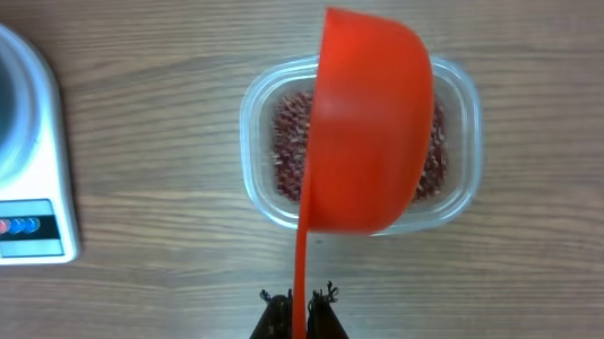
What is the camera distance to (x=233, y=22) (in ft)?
1.040

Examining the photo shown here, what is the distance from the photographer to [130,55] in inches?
12.93

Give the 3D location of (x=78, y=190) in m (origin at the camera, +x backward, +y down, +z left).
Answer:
(-0.344, 0.020, 0.209)

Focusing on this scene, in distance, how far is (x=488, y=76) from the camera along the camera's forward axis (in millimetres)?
299

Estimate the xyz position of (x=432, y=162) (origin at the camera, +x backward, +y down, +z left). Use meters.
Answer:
(-0.273, -0.005, -0.098)

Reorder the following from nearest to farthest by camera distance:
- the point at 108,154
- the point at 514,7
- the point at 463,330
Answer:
the point at 514,7 → the point at 463,330 → the point at 108,154

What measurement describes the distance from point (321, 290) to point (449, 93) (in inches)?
7.81

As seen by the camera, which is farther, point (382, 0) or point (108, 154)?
point (108, 154)

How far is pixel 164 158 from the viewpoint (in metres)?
0.333

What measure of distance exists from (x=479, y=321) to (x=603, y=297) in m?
0.105

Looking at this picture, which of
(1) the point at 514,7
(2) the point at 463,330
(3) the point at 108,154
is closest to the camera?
(1) the point at 514,7

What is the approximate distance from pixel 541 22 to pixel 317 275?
28.0 cm

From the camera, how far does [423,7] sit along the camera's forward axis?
30.0 centimetres

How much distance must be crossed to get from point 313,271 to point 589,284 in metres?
0.236

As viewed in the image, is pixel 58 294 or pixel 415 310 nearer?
pixel 415 310

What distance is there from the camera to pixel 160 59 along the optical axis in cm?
32.6

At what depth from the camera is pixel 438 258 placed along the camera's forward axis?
31.5 centimetres

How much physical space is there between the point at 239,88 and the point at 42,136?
0.174 meters

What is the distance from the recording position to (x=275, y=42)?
0.314 m

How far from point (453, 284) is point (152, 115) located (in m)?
0.305

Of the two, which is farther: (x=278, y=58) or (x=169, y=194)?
(x=169, y=194)

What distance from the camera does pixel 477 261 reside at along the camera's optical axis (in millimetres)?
312

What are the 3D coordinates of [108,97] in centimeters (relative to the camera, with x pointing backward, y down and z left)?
(-33.4, -6.4, 17.4)
